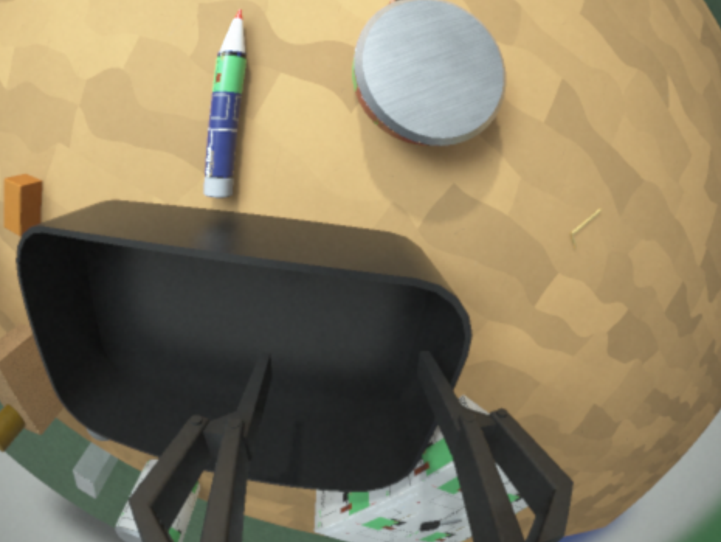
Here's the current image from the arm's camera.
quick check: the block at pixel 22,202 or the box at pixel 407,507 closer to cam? the block
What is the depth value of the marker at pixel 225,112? about 0.157m
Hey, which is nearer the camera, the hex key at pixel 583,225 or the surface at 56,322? the surface at 56,322
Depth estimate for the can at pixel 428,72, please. about 0.142m
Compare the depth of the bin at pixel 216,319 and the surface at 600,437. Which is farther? the surface at 600,437
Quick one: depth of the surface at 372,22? about 0.131m
